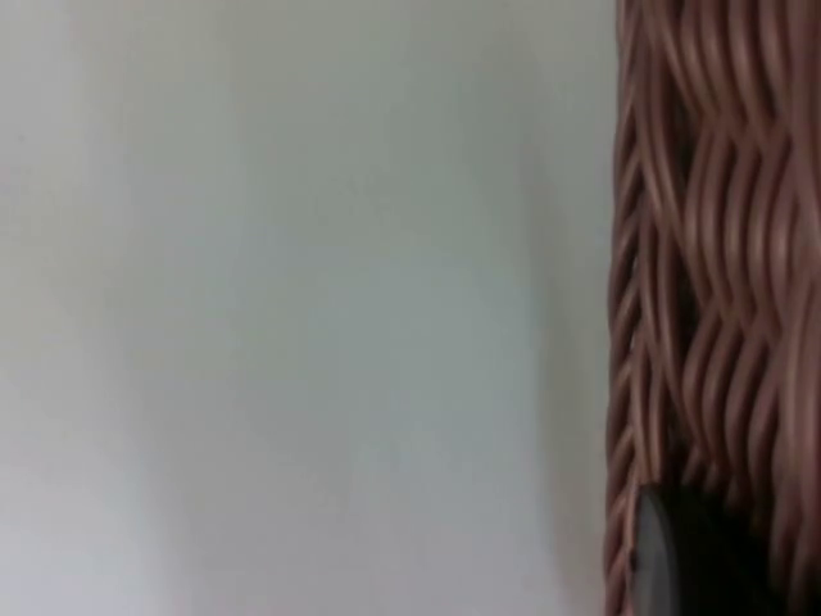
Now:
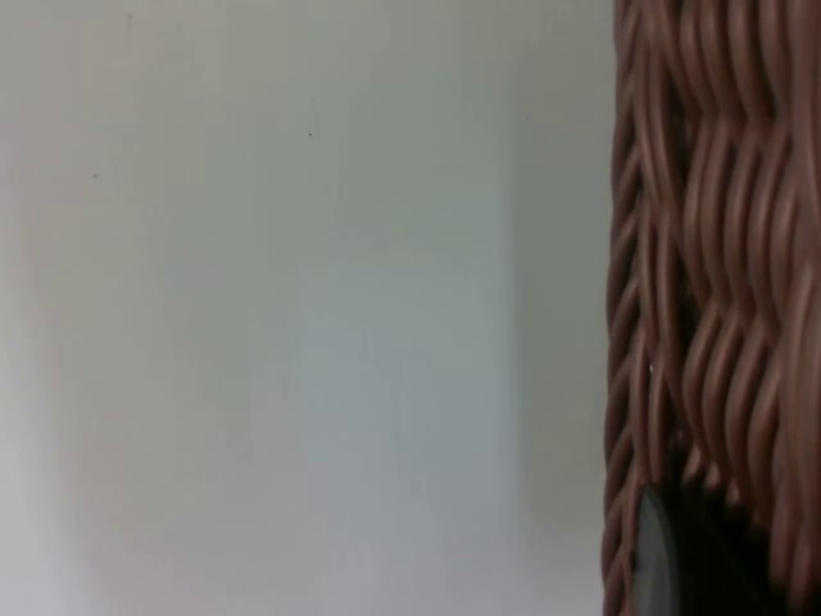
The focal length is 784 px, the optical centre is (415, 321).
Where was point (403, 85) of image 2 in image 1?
[416, 535]
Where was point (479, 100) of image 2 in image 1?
[501, 514]
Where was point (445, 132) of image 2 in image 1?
[472, 559]
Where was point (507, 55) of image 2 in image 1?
[521, 460]
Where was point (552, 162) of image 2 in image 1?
[598, 538]
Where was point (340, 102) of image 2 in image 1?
[353, 580]
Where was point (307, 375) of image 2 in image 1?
out of view
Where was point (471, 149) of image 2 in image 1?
[505, 562]
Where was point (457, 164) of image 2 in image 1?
[493, 584]
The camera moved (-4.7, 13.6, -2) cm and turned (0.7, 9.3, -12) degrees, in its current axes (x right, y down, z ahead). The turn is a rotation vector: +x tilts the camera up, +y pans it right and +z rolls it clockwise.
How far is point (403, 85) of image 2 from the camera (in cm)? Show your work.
Match in image 1: (416, 535)
Lens distortion: small
Corrected for the turn = (416, 535) rotated by (-0.7, -9.3, 12) degrees = (241, 531)
Parallax in y = 531 − 85 = 446 px
Pixels from centre = 531 − 321 = 210 px
Depth = (focal length × move down − pixels from centre × move ahead) / parallax = (784 × 13.6 − 210 × (-2)) / 446 = (10662.4 − (-420)) / 446 = 11082.4 / 446 = 24.8 cm
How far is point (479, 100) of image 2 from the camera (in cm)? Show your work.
Match in image 1: (501, 514)
Lens distortion: small
Corrected for the turn = (501, 514) rotated by (-0.7, -9.3, 12) degrees = (331, 524)
Parallax in y = 524 − 100 = 424 px
Pixels from centre = 524 − 321 = 203 px
Depth = (focal length × move down − pixels from centre × move ahead) / parallax = (784 × 13.6 − 203 × (-2)) / 424 = (10662.4 − (-406)) / 424 = 11068.4 / 424 = 26.1 cm
